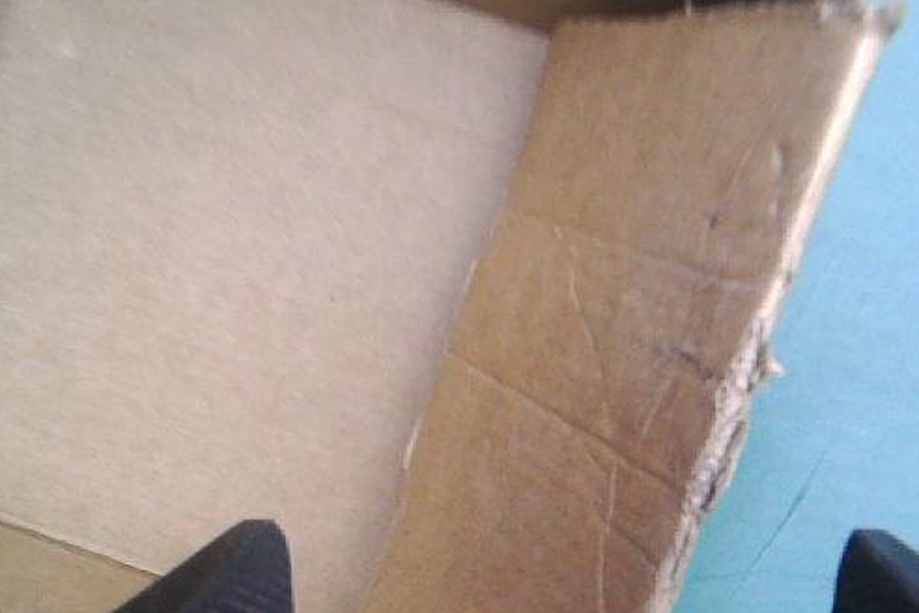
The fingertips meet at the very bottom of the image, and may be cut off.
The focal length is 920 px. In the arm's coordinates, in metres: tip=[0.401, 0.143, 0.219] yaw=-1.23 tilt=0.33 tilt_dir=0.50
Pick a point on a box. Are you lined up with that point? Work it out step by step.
Box: pixel (408, 270)
Where the gripper would land: (580, 447)
Error right in the picture ≈ -0.049 m
Error up in the picture ≈ 0.048 m
Picture right, in the arm's axes = (cos(yaw), sin(yaw)) = (cos(-1.23), sin(-1.23)) = (0.334, -0.942)
Picture up, in the arm's axes = (-sin(yaw), cos(yaw)) = (0.942, 0.334)
Move = error right · picture right + error up · picture up = -0.049 · (0.334, -0.942) + 0.048 · (0.942, 0.334) = (0.029, 0.062) m
New position = tip + move = (0.401, 0.143) + (0.029, 0.062) = (0.430, 0.205) m
Distance to move = √(0.029² + 0.062²) = 0.068 m
Lined up (within 0.02 m)? 0.068 ≥ 0.02, so no
